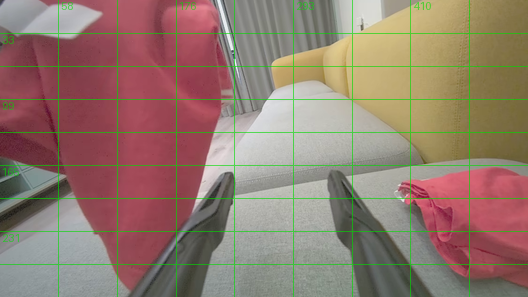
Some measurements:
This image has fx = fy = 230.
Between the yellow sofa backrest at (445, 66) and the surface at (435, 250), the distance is 41 centimetres.
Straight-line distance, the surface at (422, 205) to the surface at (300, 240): 14 centimetres.
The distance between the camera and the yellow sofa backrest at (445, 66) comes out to 45 centimetres.
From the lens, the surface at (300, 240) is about 28 centimetres away.
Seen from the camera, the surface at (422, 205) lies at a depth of 22 centimetres.
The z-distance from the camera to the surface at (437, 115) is 50 centimetres.
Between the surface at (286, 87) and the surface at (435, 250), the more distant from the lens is the surface at (286, 87).
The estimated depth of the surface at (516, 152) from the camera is 44 centimetres.
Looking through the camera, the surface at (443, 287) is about 18 centimetres away.
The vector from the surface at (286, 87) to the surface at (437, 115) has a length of 206 centimetres.
